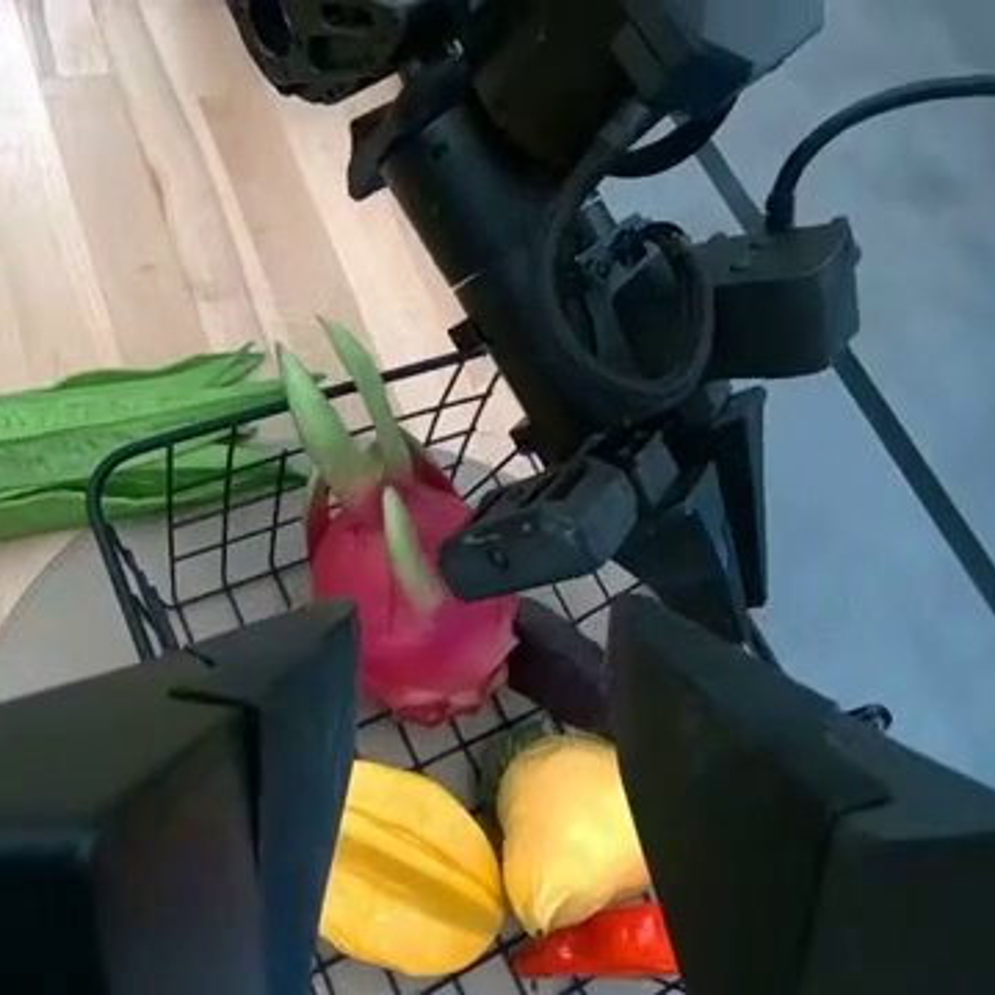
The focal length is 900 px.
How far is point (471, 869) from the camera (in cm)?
35.8
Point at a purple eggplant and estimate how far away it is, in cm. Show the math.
Location: (559, 659)
Opposite edges: (536, 704), (587, 638)
Span in the image = sqrt((587 - 536)**2 + (704 - 638)**2) = 83 px
Physical span ~ 3.9 cm
Distance from the camera = focal length * physical span / span in the image = 900 * 3.9 / 83 = 42.3 cm
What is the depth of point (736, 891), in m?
0.072
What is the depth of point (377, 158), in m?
0.289
